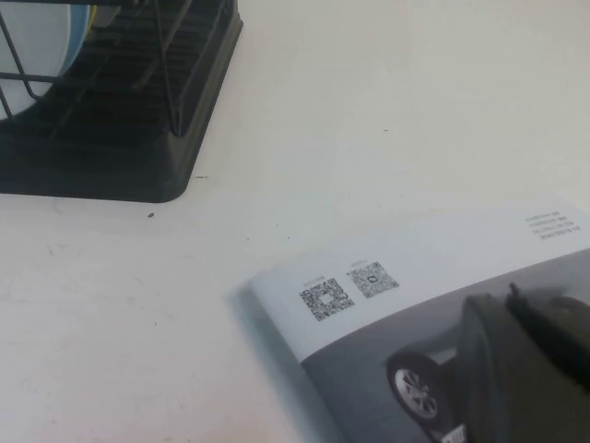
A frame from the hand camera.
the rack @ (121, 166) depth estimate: 33.2 cm
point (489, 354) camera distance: 9.5 cm
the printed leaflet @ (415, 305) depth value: 28.2 cm
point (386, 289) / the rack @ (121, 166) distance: 17.0 cm
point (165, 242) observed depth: 32.0 cm
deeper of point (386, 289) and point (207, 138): point (207, 138)
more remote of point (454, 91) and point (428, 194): point (454, 91)
